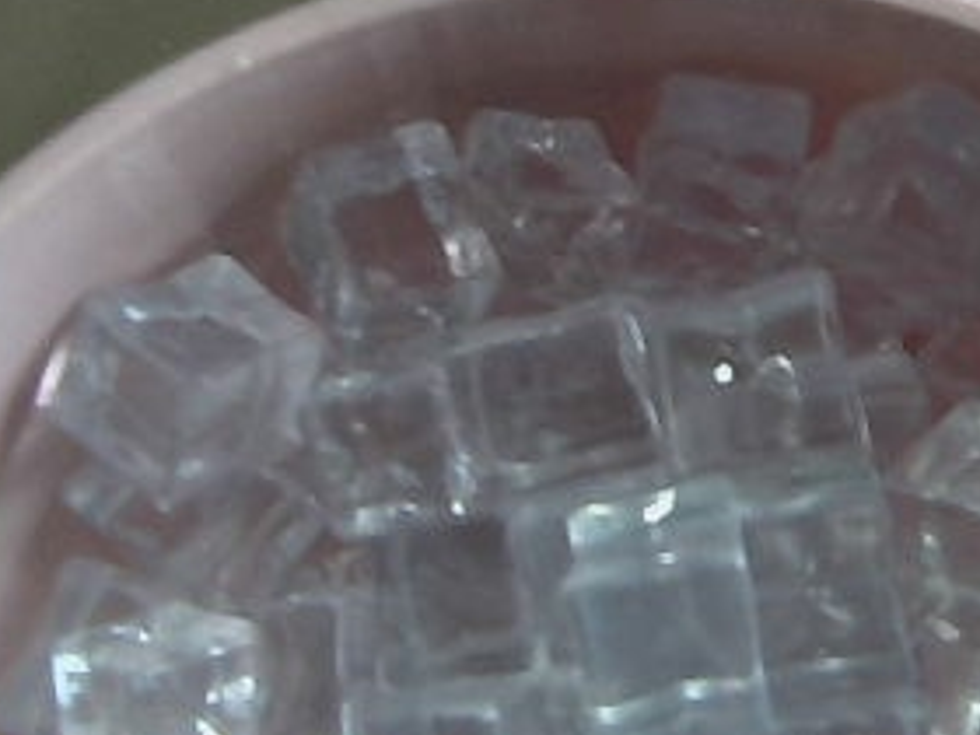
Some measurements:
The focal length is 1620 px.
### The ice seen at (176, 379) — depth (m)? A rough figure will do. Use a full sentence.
The ice seen at (176, 379) lies at roughly 0.20 meters from the camera.

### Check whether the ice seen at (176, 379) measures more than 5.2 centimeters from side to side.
nope

